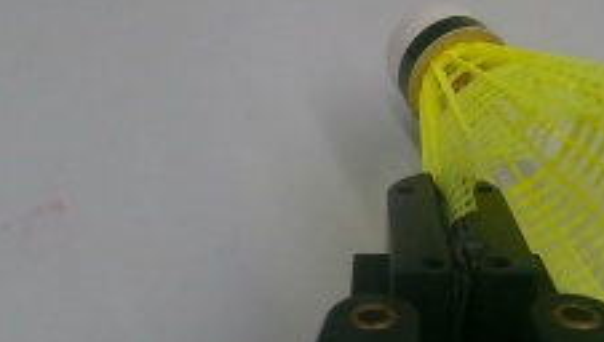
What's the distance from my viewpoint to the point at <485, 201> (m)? 0.093m
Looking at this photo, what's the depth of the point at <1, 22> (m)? 0.183m
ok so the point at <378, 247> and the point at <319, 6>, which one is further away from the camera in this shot the point at <319, 6>
